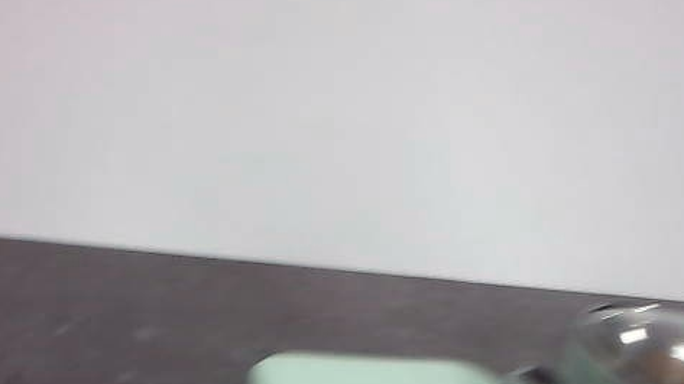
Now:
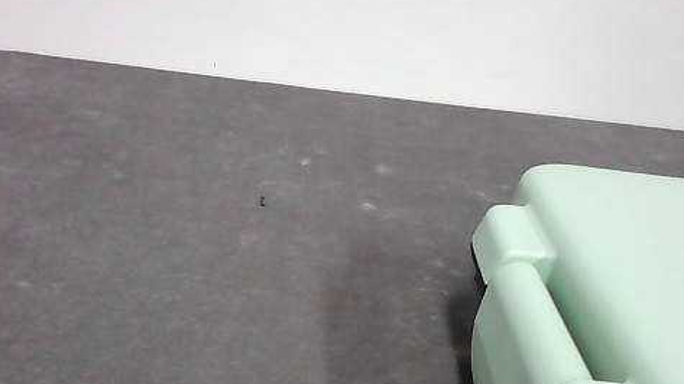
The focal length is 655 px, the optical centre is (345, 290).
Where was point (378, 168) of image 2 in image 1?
[137, 333]
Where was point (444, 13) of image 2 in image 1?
[202, 181]
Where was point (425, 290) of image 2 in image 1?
out of view
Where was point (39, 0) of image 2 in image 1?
out of view
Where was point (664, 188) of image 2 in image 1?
[367, 372]
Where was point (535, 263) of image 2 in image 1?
out of view
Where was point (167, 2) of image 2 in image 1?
out of view
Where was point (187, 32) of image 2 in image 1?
out of view
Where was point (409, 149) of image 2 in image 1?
[171, 309]
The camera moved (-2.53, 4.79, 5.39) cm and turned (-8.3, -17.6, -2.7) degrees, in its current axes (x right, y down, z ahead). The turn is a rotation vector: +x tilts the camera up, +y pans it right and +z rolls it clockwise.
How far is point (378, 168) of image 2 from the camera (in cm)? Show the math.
Same point in image 1: (137, 333)
Lens distortion: small
With the camera's turn undone = (137, 333) rotated by (8.3, 17.6, 2.7) degrees = (345, 233)
Disparity in y = 233 - 168 = 65 px
Pixels from centre = 233 - 290 = -57 px
Depth = (focal length × move down - pixels from centre × move ahead) / disparity = (655 × 4.79 - (-57) × 5.39) / 65 = (3137.45 - (-307.23)) / 65 = 3444.68 / 65 = 53.0 cm
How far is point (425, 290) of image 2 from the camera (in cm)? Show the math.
Same point in image 1: out of view, so can't triangulate
Estimated depth ≈ 38.4 cm
